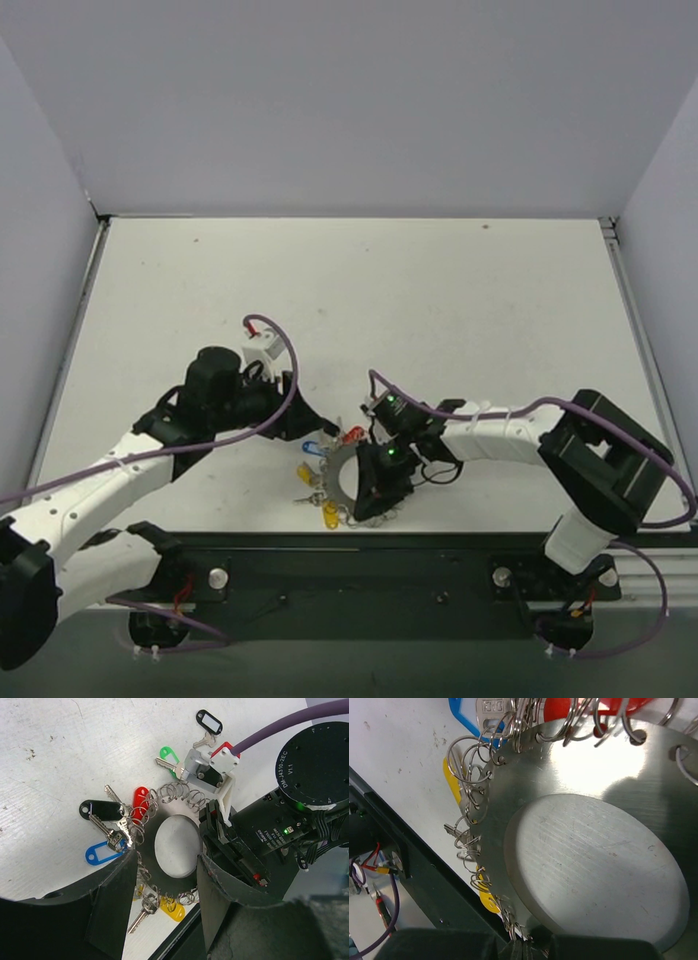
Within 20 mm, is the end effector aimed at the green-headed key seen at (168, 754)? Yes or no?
no

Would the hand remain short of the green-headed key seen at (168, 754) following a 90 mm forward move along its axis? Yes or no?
yes

